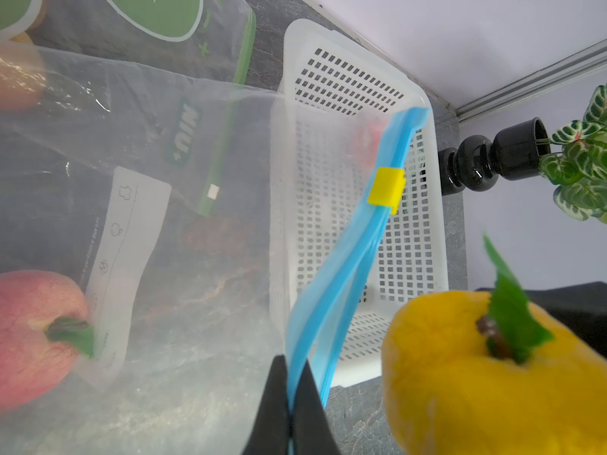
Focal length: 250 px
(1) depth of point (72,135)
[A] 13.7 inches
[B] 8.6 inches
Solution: B
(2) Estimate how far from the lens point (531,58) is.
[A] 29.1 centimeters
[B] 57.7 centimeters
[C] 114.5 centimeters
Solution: B
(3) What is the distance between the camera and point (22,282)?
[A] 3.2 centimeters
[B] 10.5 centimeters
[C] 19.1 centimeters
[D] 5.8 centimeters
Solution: C
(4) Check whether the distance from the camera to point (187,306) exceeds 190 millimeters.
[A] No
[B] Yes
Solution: B
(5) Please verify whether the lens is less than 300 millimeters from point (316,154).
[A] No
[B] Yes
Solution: A
